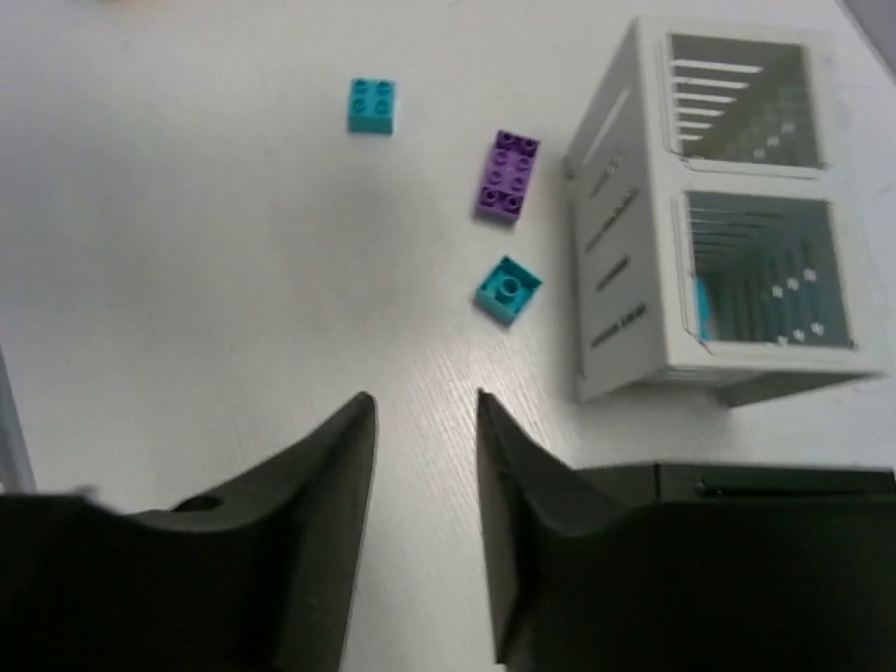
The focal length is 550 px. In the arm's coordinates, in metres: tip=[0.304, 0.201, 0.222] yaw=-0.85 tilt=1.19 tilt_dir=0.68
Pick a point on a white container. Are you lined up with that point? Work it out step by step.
White container: at (704, 167)
Going straight down, the gripper lands at: (407, 467)
Error right in the image ≈ 0.137 m
Error up in the image ≈ 0.131 m
Image right, in the arm's axes = (cos(yaw), sin(yaw)) = (cos(-0.85), sin(-0.85)) = (0.660, -0.751)
Image up, in the arm's axes = (-sin(yaw), cos(yaw)) = (0.751, 0.660)
Move = error right · image right + error up · image up = 0.137 · (0.660, -0.751) + 0.131 · (0.751, 0.660) = (0.189, -0.016) m
New position = tip + move = (0.304, 0.201) + (0.189, -0.016) = (0.493, 0.185) m
Length of the move = √(0.189² + (-0.016)²) = 0.190 m
Lined up (within 0.02 m)? 0.190 ≥ 0.02, so no
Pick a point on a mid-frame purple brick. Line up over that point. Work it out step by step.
Mid-frame purple brick: at (511, 157)
Going straight down, the gripper lands at: (407, 467)
Error right in the image ≈ 0.067 m
Error up in the image ≈ 0.211 m
Image right, in the arm's axes = (cos(yaw), sin(yaw)) = (cos(-0.85), sin(-0.85)) = (0.660, -0.751)
Image up, in the arm's axes = (-sin(yaw), cos(yaw)) = (0.751, 0.660)
Move = error right · image right + error up · image up = 0.067 · (0.660, -0.751) + 0.211 · (0.751, 0.660) = (0.203, 0.089) m
New position = tip + move = (0.304, 0.201) + (0.203, 0.089) = (0.507, 0.290) m
Length of the move = √(0.203² + 0.089²) = 0.222 m
Lined up to begin with (within 0.02 m)? 0.222 ≥ 0.02, so no
